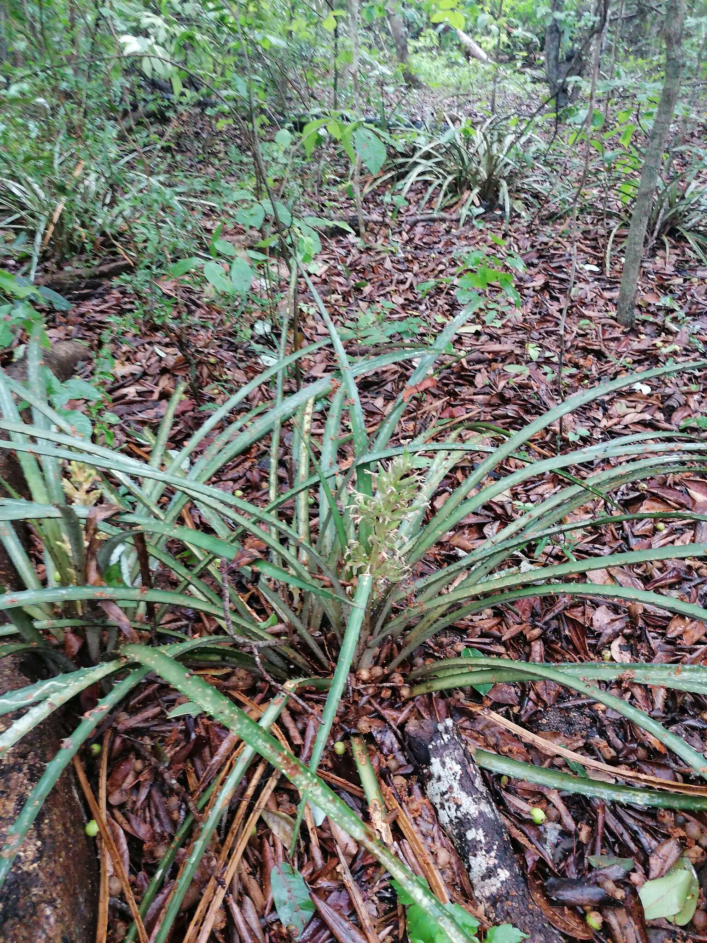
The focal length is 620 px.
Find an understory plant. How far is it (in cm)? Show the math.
Location: (466, 167)
Opposite edges: (377, 182), (526, 154)
Size in pixels = sqrt((526 - 377)^2 + (182 - 154)^2) = 152 px
True size ≈ 107.3 cm
Distance from the camera = focal length * true size / size in pixels = 620 * 107.3 / 152 = 437.7 cm
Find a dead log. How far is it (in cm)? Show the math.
Location: (83, 276)
Opposite edges: (37, 284), (131, 266)
Size in pixels = sqrt((131 - 37)^2 + (284 - 266)^2) = 96 px
True size ≈ 48.9 cm
Distance from the camera = focal length * true size / size in pixels = 620 * 48.9 / 96 = 315.8 cm
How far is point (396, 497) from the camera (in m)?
1.36
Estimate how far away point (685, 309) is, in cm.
326.2
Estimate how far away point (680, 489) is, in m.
2.41
